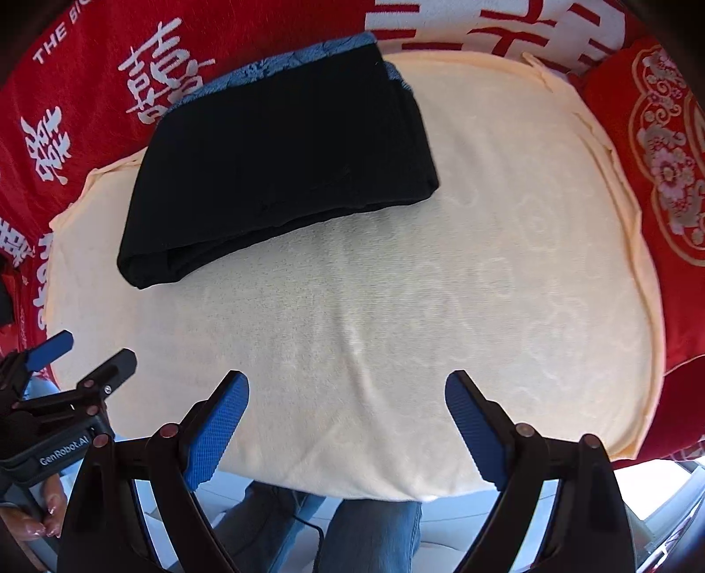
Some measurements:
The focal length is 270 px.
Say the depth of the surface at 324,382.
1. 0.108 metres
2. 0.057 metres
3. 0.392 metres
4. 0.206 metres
4. 0.206 metres
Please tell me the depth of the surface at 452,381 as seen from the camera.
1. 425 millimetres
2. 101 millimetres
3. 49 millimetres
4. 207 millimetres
2. 101 millimetres
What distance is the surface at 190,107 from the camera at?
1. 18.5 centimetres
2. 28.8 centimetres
1. 18.5 centimetres
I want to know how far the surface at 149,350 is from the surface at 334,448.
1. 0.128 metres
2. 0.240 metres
2. 0.240 metres
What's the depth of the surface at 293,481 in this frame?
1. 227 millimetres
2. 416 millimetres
1. 227 millimetres
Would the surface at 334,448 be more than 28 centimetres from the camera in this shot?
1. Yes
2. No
2. No
